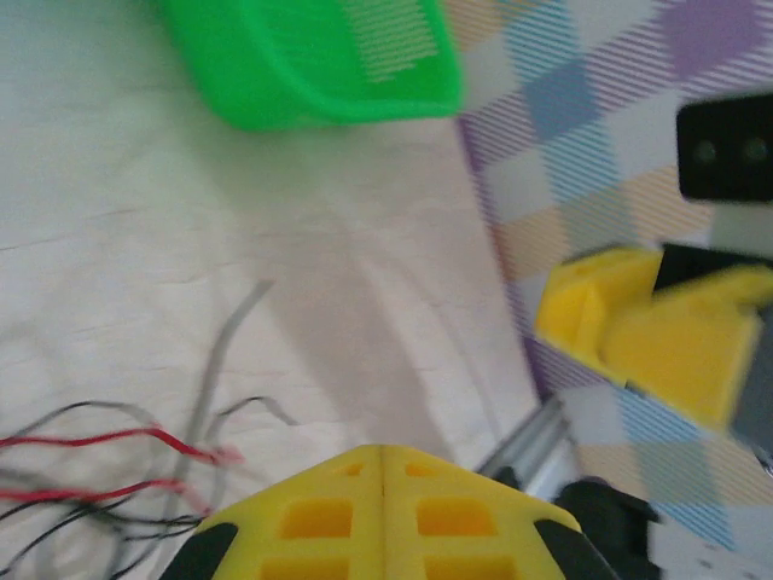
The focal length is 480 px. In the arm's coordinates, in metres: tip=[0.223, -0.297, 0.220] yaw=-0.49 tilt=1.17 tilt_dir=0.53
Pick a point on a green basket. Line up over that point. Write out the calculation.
Green basket: at (272, 63)
Spot straight below the gripper: (29, 498)
Gap right in the image ≈ 0.022 m
Gap up in the image ≈ 0.209 m
Image right, in the arm's axes = (cos(yaw), sin(yaw)) = (cos(-0.49), sin(-0.49)) = (0.882, -0.471)
Image up, in the arm's axes = (-sin(yaw), cos(yaw)) = (0.471, 0.882)
Move = gap right · image right + gap up · image up = 0.022 · (0.882, -0.471) + 0.209 · (0.471, 0.882) = (0.118, 0.174) m
Goal = tip + move = (0.223, -0.297) + (0.118, 0.174) = (0.341, -0.123) m
Distance to move = √(0.118² + 0.174²) = 0.210 m
Lined up before moving (within 0.02 m)? 0.210 ≥ 0.02, so no
